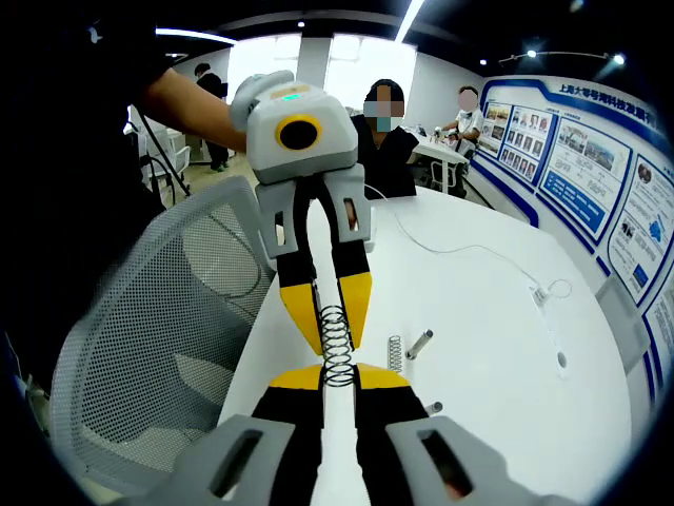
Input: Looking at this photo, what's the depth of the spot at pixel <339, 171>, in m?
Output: 0.156 m
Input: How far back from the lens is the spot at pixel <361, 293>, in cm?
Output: 13.6 cm
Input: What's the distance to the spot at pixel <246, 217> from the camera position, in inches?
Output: 12.6 in
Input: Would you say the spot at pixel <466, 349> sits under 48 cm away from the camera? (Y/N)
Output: Y
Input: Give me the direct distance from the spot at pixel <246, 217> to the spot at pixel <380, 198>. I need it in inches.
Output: 16.9 in
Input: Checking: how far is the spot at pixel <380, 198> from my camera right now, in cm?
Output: 63.6 cm
